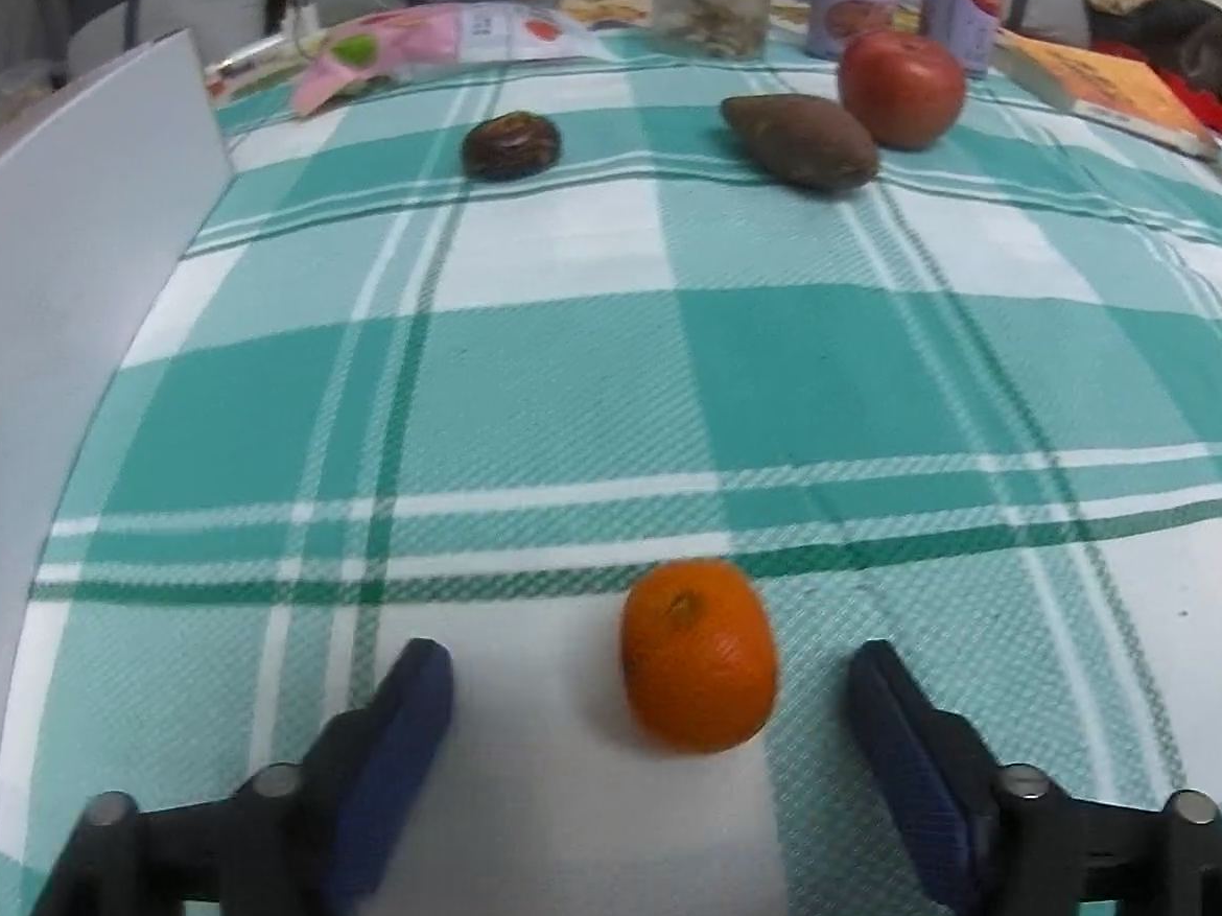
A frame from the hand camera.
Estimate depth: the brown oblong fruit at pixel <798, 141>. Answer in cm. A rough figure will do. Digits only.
22
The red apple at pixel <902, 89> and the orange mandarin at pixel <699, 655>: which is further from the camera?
red apple
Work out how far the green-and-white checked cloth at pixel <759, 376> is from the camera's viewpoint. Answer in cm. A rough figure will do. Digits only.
17
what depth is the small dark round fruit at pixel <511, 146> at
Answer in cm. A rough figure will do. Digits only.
24
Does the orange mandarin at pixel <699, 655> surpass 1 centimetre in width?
yes
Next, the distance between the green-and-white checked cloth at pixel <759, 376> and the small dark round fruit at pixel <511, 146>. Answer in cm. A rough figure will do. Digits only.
16
